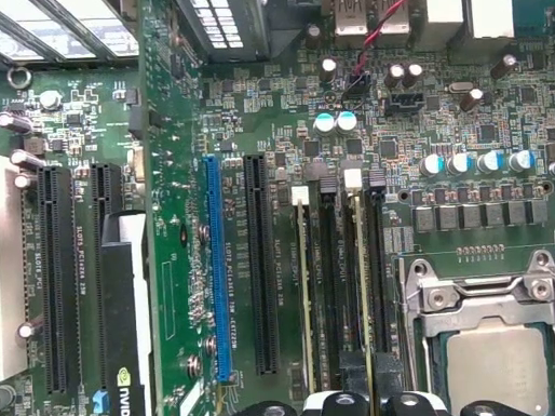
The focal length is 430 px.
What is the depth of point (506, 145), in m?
0.193
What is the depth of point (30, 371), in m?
0.172
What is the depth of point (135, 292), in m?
0.110
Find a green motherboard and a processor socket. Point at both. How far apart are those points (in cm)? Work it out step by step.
Green motherboard: pixel (484, 125), depth ≈ 19.2 cm
Processor socket: pixel (495, 341), depth ≈ 18.1 cm
Offset in the image plane ≈ 9.4 cm
Depth offset = 19.2 − 18.1 = 1.1 cm
Total distance = √(offset in the image plane² + depth offset²) = √(9.4² + 1.1²) = 9.5 cm
